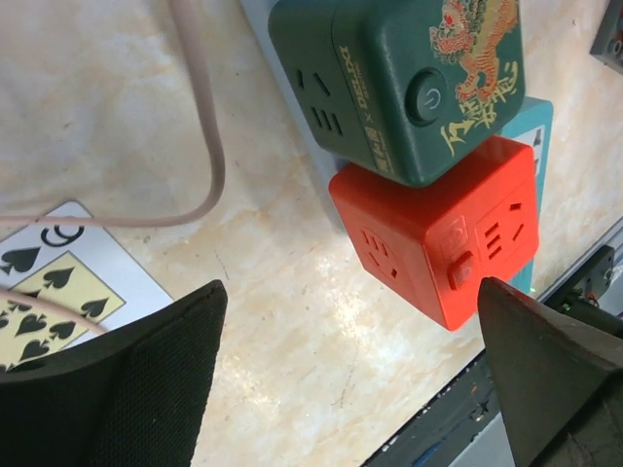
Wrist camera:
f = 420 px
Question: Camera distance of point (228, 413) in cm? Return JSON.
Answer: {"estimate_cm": 24.2}

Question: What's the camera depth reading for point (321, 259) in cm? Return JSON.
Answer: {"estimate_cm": 23.2}

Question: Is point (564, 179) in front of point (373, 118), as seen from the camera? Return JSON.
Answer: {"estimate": false}

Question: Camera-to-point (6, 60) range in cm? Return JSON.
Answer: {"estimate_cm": 13.6}

